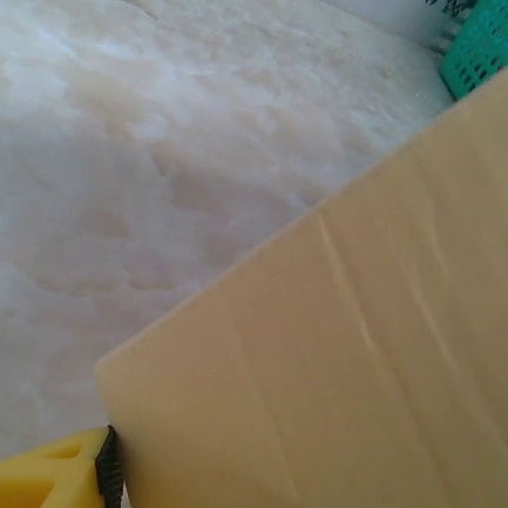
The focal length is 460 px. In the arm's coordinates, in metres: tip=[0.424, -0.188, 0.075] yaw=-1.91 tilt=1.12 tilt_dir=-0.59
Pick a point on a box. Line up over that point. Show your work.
Box: at (365, 398)
Spot straight below the gripper: (203, 453)
Offset right in the image: about 0.002 m
Offset up in the image: about -0.002 m
Image right, in the arm's axes = (cos(yaw), sin(yaw)) = (cos(-1.91), sin(-1.91)) = (-0.333, -0.943)
Image up, in the arm's axes = (-sin(yaw), cos(yaw)) = (0.943, -0.333)
Move = offset right * image right + offset up * image up = 0.002 * (-0.333, -0.943) + (-0.002) * (0.943, -0.333) = (-0.003, -0.001) m
Goal = tip + move = (0.424, -0.188) + (-0.003, -0.001) = (0.421, -0.189) m
Length of the move = sqrt((-0.003)^2 + (-0.001)^2) = 0.003 m
Lined up before the move (within 0.02 m)? 0.003 < 0.02, so yes
